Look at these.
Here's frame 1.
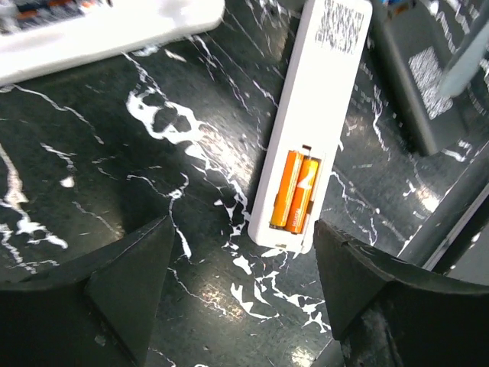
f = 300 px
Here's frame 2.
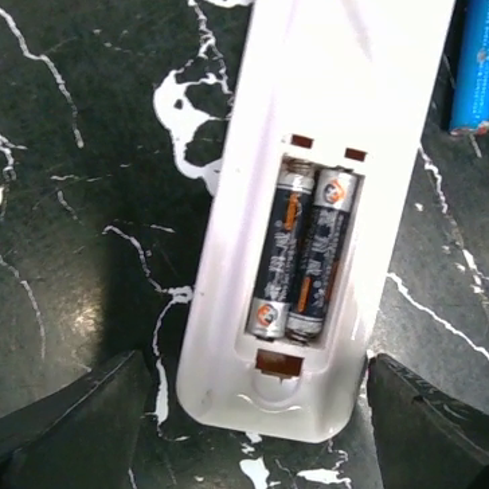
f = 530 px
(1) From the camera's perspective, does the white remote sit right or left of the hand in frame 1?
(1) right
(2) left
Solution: (1) right
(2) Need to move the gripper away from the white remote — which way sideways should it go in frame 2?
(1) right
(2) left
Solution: (2) left
